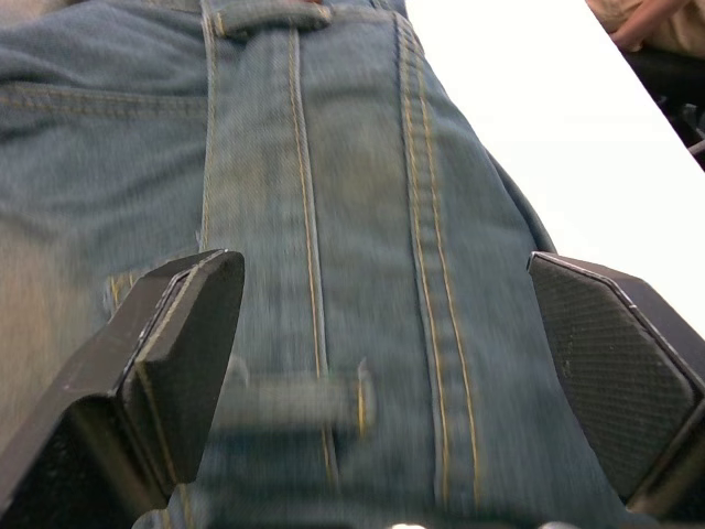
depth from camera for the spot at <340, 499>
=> 4.6 inches
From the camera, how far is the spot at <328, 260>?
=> 5.9 inches
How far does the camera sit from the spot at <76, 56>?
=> 7.4 inches
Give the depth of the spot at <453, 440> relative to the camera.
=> 4.8 inches
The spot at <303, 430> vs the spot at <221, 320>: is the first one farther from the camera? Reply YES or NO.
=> YES
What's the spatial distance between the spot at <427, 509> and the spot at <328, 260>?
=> 3.2 inches
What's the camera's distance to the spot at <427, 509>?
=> 4.7 inches
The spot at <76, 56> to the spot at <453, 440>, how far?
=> 8.5 inches
